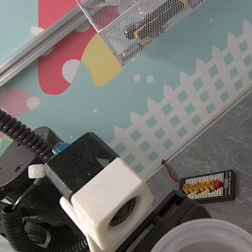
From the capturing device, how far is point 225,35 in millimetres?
716

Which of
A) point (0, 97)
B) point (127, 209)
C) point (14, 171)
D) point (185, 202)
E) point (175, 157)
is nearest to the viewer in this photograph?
point (127, 209)

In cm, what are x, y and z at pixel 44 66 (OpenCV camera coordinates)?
(-17.7, -12.7, 65.4)

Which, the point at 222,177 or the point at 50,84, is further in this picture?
the point at 50,84

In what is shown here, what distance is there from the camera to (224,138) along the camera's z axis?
659 mm

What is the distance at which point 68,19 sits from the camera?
23.78 inches

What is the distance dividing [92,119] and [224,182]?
1.267ft

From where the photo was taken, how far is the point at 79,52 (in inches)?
25.90

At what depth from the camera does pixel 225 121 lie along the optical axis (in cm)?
69.7

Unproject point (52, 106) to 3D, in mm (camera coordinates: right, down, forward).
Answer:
(-173, -43, 697)

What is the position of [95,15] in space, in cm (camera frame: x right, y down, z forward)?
(-5.5, -21.4, 57.3)

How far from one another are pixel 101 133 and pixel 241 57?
0.485 meters

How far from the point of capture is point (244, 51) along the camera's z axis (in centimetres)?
75.1

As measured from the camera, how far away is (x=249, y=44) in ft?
2.441

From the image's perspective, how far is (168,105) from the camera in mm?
766

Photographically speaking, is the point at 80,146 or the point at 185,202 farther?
the point at 185,202

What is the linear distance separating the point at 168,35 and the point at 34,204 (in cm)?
60.0

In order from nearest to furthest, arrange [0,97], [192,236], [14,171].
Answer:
[192,236] → [14,171] → [0,97]

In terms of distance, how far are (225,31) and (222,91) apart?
17.4cm

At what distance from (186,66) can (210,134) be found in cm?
19.8

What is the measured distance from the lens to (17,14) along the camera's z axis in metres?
0.605

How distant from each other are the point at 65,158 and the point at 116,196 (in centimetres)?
3.3
